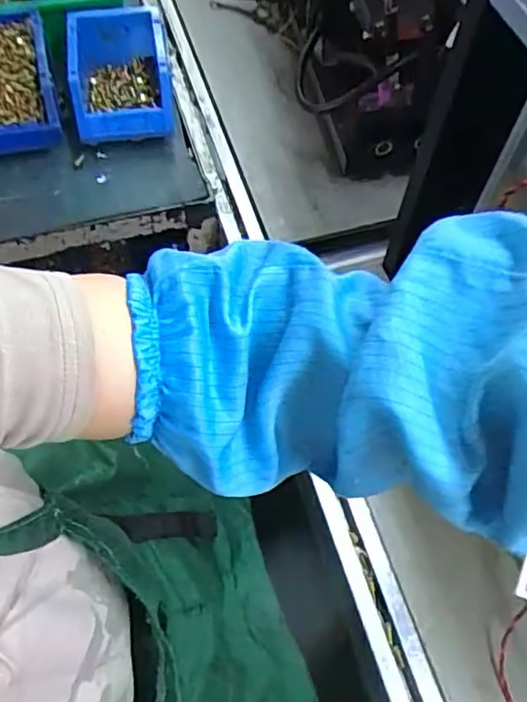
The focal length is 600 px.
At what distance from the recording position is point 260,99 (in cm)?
81.0

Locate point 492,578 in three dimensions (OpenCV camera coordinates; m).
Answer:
(0.188, 0.187, 0.497)

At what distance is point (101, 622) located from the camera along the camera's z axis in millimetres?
279

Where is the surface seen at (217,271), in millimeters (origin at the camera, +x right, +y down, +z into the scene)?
(-20, -35, 265)

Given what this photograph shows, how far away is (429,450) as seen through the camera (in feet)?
0.72

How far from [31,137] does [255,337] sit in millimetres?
510

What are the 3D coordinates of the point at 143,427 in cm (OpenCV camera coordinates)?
(-5.3, 3.4, 26.6)

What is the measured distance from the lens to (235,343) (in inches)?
10.16

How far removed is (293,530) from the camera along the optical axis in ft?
2.15

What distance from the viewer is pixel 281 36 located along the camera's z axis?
816mm

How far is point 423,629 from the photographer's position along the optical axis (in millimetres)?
492

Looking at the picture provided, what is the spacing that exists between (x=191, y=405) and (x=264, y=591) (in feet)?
1.49

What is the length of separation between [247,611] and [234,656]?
4.7cm

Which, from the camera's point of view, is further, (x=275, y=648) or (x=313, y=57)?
(x=313, y=57)

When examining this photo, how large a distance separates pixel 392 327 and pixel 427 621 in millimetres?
362

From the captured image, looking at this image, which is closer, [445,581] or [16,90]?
[445,581]

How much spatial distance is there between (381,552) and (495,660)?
0.381 feet

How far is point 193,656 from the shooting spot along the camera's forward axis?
20.12 inches

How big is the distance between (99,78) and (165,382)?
58.6 cm

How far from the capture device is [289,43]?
79.7 centimetres

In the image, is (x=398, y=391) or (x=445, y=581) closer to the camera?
(x=398, y=391)

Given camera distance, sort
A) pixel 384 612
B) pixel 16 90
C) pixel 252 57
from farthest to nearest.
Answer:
pixel 252 57 > pixel 16 90 > pixel 384 612

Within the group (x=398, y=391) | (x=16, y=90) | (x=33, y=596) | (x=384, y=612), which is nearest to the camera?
(x=398, y=391)
